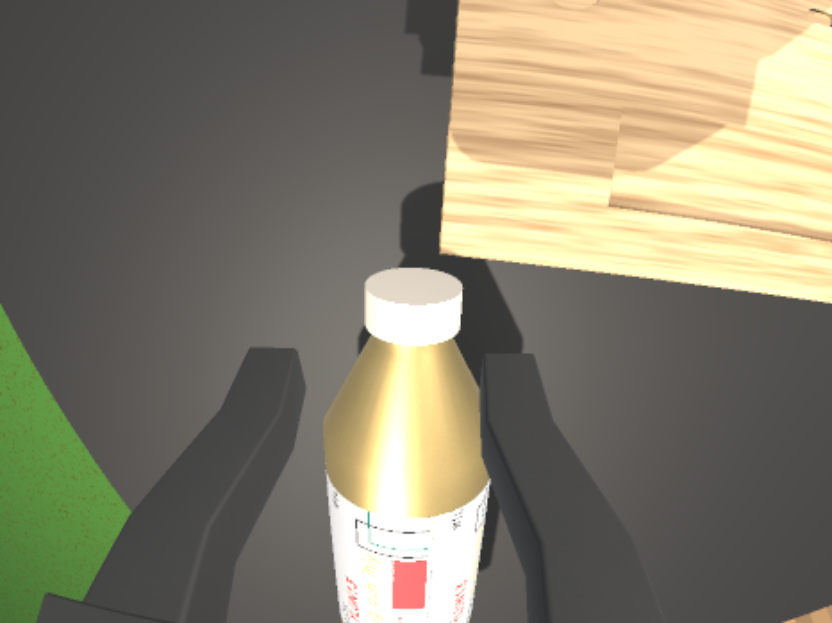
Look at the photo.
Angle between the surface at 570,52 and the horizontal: 0 deg
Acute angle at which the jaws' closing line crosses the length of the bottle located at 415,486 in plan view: 88 deg
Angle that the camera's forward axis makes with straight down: 26 deg
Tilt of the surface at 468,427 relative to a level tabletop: 62 deg
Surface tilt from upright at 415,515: 77 deg
